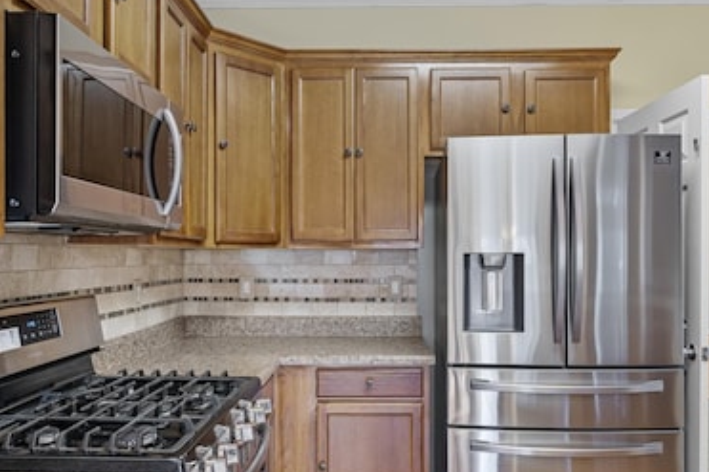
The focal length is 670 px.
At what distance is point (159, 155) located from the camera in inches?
77.9

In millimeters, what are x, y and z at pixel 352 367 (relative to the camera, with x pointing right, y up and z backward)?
(-8, -583, -2915)

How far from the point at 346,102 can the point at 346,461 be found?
1.68 meters

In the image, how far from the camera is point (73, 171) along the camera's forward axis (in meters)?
1.44

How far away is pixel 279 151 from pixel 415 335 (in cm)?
119

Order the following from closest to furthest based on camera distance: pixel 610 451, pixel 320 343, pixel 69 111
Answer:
pixel 69 111
pixel 610 451
pixel 320 343

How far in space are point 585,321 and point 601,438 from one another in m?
0.46

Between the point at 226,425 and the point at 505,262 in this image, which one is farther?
the point at 505,262

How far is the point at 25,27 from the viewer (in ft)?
4.43

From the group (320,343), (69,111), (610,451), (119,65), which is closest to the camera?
(69,111)

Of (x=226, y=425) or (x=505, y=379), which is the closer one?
(x=226, y=425)

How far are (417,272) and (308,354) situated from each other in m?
0.89

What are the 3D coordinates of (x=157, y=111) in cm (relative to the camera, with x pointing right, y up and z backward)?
(-56, 35, -194)

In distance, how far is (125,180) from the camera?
5.68 feet

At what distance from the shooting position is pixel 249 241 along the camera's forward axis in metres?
3.09

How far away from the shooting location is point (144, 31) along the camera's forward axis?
2.19 m

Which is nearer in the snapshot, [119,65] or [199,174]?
[119,65]

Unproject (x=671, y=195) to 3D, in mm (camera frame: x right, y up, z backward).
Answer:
(1233, 154, -2585)

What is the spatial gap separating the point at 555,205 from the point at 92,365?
1.79 meters

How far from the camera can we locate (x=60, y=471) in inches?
50.7

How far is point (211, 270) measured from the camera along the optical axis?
3541mm

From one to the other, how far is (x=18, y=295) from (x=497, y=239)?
1.71m

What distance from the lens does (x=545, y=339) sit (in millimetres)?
2600
